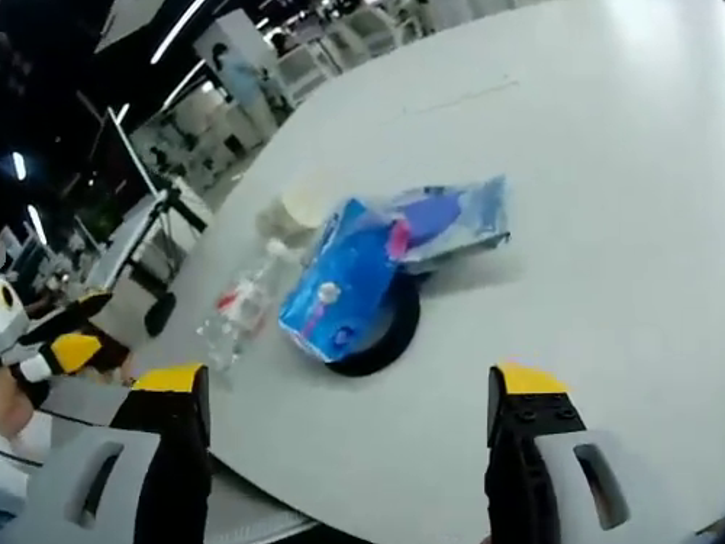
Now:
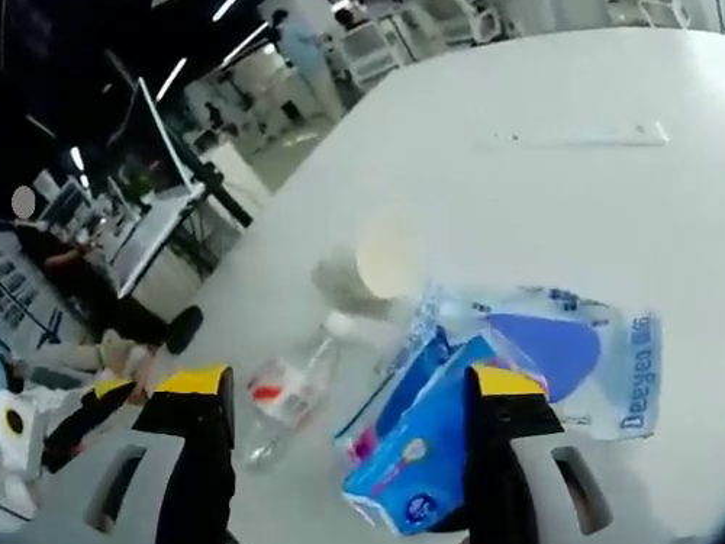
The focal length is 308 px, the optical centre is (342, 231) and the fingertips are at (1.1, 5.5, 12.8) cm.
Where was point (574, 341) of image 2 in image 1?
[443, 206]
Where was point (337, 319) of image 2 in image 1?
[275, 244]
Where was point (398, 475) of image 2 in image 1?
[323, 315]
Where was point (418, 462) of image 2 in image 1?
[336, 304]
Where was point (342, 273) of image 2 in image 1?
[274, 213]
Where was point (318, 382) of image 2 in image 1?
[265, 291]
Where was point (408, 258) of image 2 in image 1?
[323, 197]
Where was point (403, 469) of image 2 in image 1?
[326, 309]
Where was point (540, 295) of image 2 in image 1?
[417, 192]
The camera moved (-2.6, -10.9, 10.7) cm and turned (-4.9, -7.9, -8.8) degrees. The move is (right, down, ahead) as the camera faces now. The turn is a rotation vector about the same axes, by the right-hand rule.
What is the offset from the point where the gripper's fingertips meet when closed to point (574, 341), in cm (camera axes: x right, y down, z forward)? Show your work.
Match in image 1: (443, 206)
Lens distortion: too large to triangulate
Depth by eye: about 16.4 cm
Right of the camera: about 16.7 cm
Down from the camera: about 7.9 cm
Offset = (right, down, depth) - fingertips = (16.7, 7.9, 16.4) - (1.1, 5.5, 12.8) = (15.6, 2.4, 3.6) cm
Between the fingers? no
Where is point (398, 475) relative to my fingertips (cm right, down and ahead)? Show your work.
Match in image 1: (323, 315)
Lens distortion: too large to triangulate
Depth by eye: about 14.7 cm
Right of the camera: about 3.5 cm
Down from the camera: about 15.4 cm
Offset = (right, down, depth) - fingertips = (3.5, 15.4, 14.7) - (1.1, 5.5, 12.8) = (2.4, 9.9, 1.9) cm
Between the fingers? no
